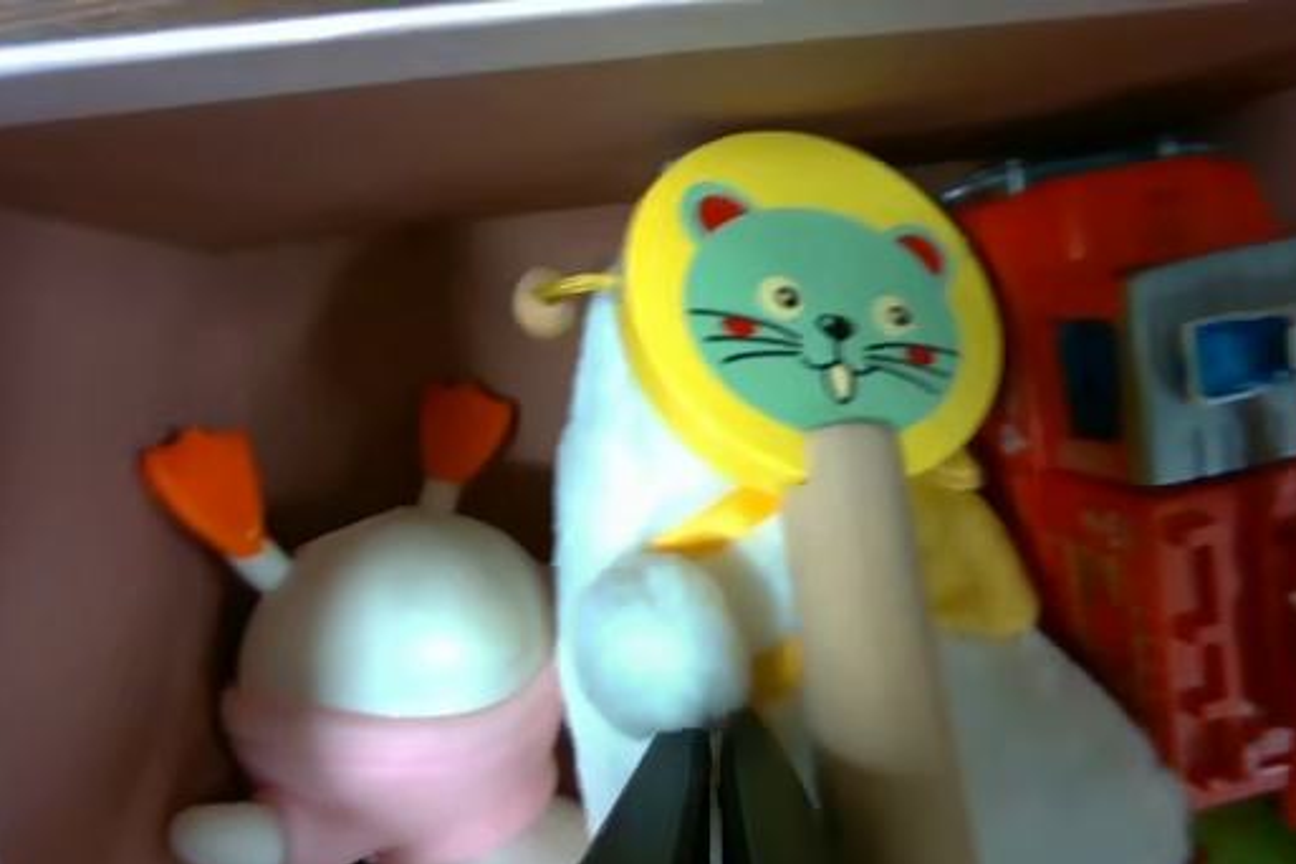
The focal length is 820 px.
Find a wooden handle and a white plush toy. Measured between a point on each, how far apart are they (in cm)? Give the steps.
Wooden handle: at (870, 690), depth: about 8.5 cm
White plush toy: at (675, 620), depth: about 9.1 cm
Difference in the image plane: about 2.1 cm
Depth difference = 9.1 - 8.5 = 0.6 cm
Distance = sqrt(difference in the image plane^2 + depth difference^2) = sqrt(2.1^2 + 0.6^2) = 2.2 cm
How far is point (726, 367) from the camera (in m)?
0.098
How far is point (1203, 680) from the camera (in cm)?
11.0
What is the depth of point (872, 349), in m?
0.104
